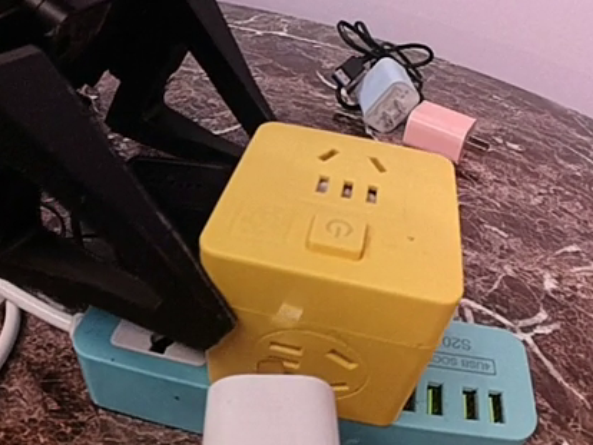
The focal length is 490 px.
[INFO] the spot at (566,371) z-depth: 7.6 inches
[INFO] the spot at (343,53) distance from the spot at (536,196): 11.1 inches
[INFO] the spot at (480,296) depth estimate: 9.0 inches
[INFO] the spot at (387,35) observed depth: 23.6 inches
